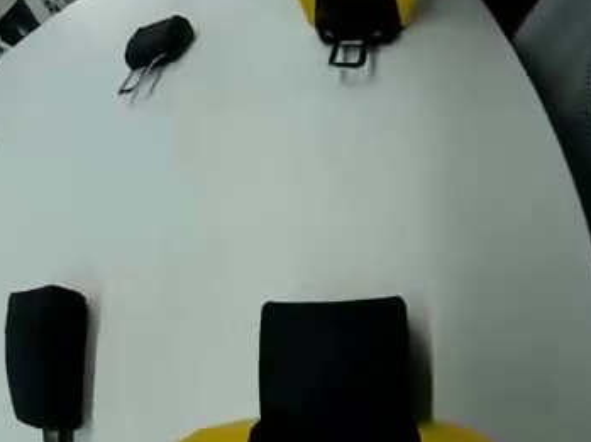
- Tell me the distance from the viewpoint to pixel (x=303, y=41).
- 224 mm.
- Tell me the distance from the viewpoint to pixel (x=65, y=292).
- 154 mm.
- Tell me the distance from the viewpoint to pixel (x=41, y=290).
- 147 mm.
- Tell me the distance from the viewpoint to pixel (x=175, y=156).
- 201 mm.
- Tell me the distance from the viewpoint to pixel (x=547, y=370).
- 106 mm.
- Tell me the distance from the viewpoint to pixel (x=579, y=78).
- 147 mm.
